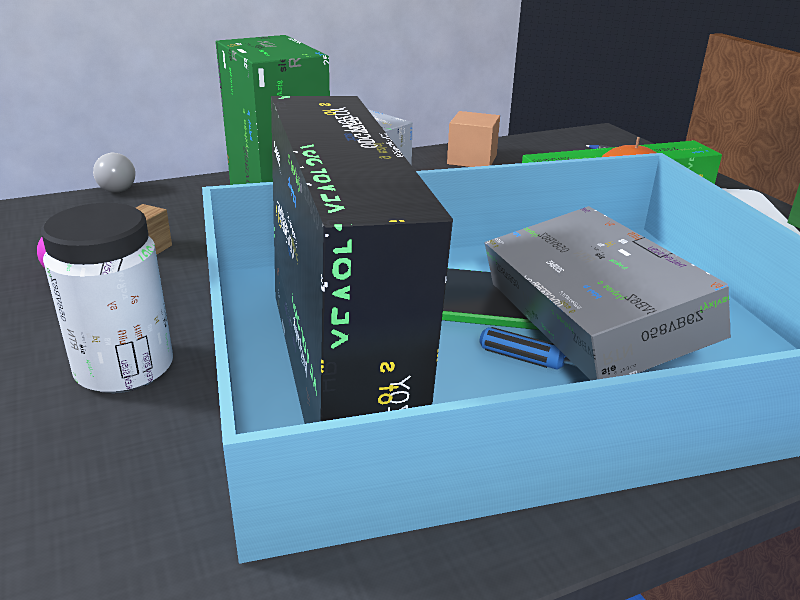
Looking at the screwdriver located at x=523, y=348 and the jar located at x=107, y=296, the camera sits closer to the jar.
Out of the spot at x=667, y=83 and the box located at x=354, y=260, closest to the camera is the box located at x=354, y=260.
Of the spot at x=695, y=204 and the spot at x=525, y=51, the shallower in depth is the spot at x=695, y=204.
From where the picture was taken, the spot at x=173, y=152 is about 1028 millimetres away.
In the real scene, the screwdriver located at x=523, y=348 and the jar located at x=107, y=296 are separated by 262 millimetres, point to point.
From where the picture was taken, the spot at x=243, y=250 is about 590 millimetres away.
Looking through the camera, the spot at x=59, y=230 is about 417 millimetres away.
